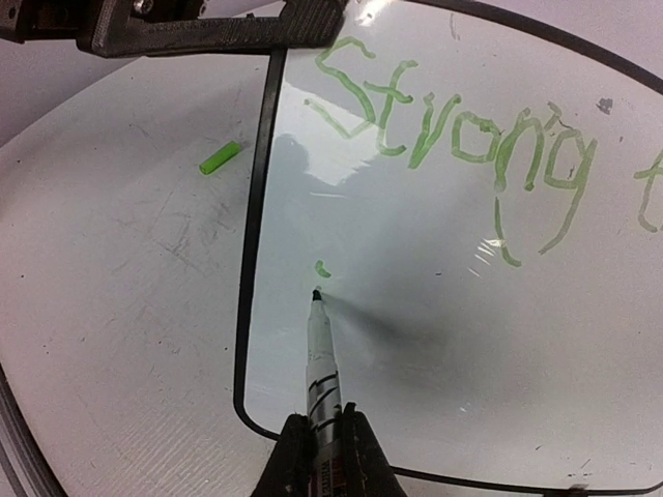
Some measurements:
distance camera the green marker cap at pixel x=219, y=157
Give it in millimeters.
~320 mm.
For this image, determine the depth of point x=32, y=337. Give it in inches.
~9 in.
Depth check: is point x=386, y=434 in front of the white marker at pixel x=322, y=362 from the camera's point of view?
No.
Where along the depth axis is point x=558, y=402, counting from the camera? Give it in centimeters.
~13 cm.
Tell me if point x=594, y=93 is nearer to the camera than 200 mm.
Yes.
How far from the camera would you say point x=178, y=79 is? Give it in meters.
~0.41 m.
